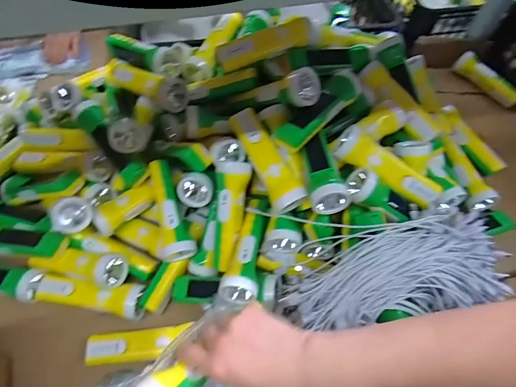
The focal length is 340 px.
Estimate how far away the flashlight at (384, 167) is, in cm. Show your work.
Opposite edges: (339, 136), (431, 203)
Physical size: about 16.9 cm
Size in pixels = sqrt((431 - 339)^2 + (203 - 136)^2) = 114 px
Distance from the camera = focal length * physical size / size in pixels = 340 * 16.9 / 114 = 50.4 cm
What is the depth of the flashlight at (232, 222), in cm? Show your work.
Opposite edges: (226, 161), (224, 272)
Physical size: about 16.8 cm
Size in pixels = sqrt((226 - 224)^2 + (272 - 161)^2) = 111 px
Distance from the camera = focal length * physical size / size in pixels = 340 * 16.8 / 111 = 51.5 cm
